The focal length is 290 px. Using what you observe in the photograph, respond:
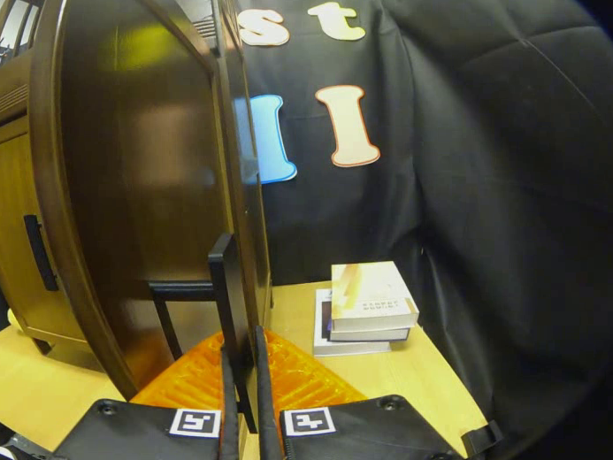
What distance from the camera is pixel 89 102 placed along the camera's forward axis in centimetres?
7.3

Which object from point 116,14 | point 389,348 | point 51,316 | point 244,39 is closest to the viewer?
point 116,14

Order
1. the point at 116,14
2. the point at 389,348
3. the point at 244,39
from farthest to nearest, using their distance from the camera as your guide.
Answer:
the point at 244,39 → the point at 389,348 → the point at 116,14

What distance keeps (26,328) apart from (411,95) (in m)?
1.385

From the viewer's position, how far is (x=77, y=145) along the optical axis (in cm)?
7.1

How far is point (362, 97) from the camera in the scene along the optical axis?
0.882m

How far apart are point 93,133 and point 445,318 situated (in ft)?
3.299

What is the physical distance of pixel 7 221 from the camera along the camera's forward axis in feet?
0.963

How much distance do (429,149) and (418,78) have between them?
28.8 centimetres

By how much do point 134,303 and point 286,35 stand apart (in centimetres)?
113.1

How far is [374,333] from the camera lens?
52.1cm

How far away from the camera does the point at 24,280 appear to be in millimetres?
329

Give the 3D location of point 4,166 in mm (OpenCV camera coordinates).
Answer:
(-509, -118, 264)

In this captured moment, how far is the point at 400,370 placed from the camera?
1.524 feet

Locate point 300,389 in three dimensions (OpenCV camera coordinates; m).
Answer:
(0.001, 0.063, 0.085)

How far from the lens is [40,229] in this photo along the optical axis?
0.948ft

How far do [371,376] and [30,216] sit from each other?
26.10 inches

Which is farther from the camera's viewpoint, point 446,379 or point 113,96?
point 446,379

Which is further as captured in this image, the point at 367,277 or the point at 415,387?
the point at 367,277

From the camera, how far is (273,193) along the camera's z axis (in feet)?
2.909

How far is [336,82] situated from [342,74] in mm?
49

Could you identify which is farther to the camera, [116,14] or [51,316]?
[51,316]

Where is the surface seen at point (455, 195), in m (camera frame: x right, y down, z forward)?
(0.466, -0.107, 0.787)
